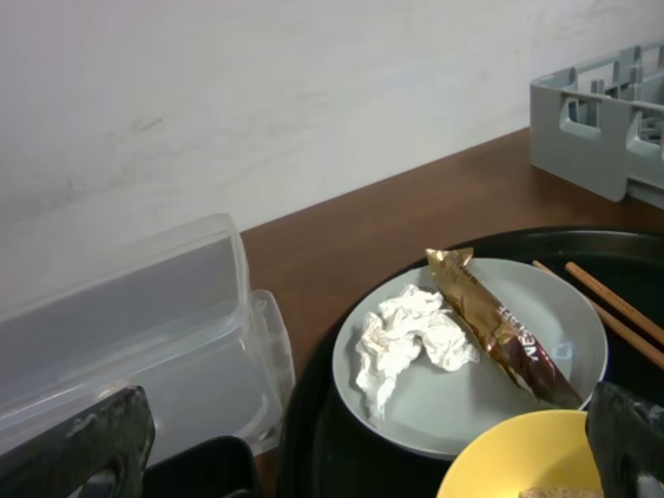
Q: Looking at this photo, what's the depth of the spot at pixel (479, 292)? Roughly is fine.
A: I'd say 32 cm.
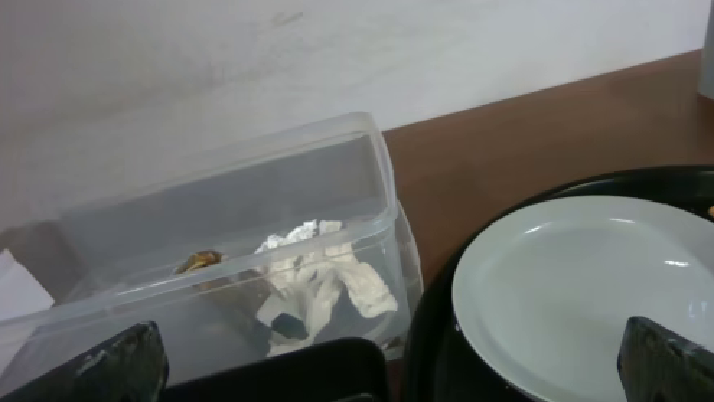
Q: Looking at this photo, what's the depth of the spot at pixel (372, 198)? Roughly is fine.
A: I'd say 46 cm.
